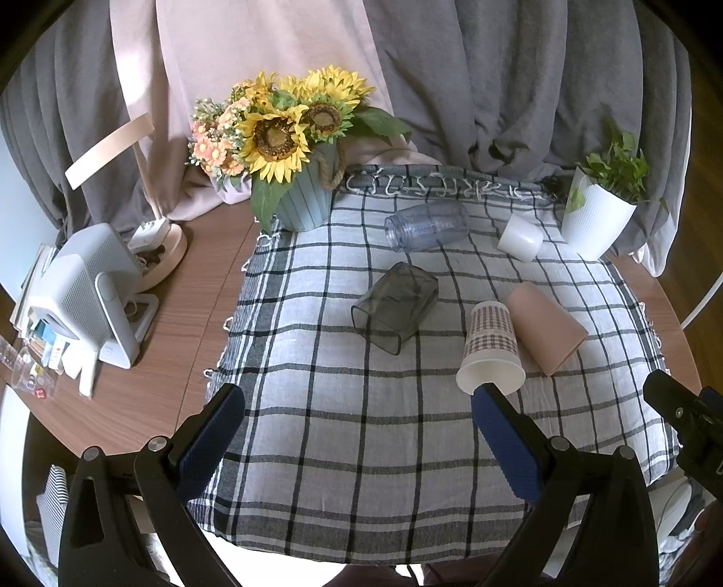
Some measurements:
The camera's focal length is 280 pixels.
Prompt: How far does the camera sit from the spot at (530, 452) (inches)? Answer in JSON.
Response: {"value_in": 2.4}

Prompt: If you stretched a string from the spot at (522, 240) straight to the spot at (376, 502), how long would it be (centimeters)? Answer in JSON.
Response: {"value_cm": 40.3}

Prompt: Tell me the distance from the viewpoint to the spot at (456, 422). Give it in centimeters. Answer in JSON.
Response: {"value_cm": 26.4}

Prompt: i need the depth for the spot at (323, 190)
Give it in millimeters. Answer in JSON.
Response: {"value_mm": 419}

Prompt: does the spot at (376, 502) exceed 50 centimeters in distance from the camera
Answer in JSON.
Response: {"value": false}

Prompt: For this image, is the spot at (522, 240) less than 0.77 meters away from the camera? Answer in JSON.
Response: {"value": true}

